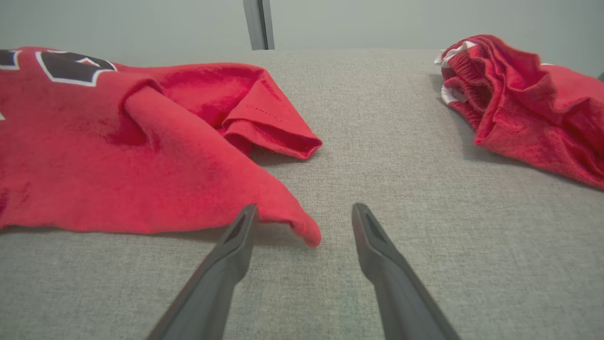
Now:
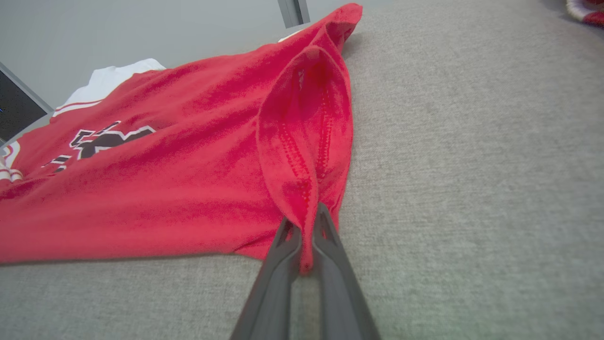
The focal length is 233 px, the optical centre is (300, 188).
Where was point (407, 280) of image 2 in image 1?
[283, 273]
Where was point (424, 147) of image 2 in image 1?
[316, 184]
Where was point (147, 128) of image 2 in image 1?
hidden
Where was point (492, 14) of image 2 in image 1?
[396, 86]
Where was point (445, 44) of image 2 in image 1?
[355, 105]
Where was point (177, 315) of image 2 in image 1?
[115, 293]
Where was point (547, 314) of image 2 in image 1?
[357, 297]
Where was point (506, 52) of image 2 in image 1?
[390, 121]
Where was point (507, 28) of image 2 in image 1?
[400, 101]
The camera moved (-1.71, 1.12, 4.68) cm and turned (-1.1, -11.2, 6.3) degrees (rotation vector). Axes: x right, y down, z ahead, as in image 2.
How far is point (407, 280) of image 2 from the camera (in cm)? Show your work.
Match in image 1: (283, 273)
Lens distortion: small
Corrected for the turn = (283, 273) rotated by (1.1, 11.2, -6.3) degrees = (338, 268)
Disparity in x = 338 - 407 = -69 px
Pixels from centre = 338 - 300 = 38 px
Depth = (focal length * move right - pixels from centre * move ahead) / disparity = (233 * (-1.71) - 38 * 4.68) / (-69) = (-398.43 - 177.84) / (-69) = -576.27 / (-69) = 8.4 cm
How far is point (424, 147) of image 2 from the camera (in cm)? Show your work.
Match in image 1: (316, 184)
Lens distortion: small
Corrected for the turn = (316, 184) rotated by (1.1, 11.2, -6.3) degrees = (362, 175)
Disparity in x = 362 - 424 = -62 px
Pixels from centre = 362 - 300 = 62 px
Depth = (focal length * move right - pixels from centre * move ahead) / disparity = (233 * (-1.71) - 62 * 4.68) / (-62) = (-398.43 - 290.16) / (-62) = -688.59 / (-62) = 11.1 cm
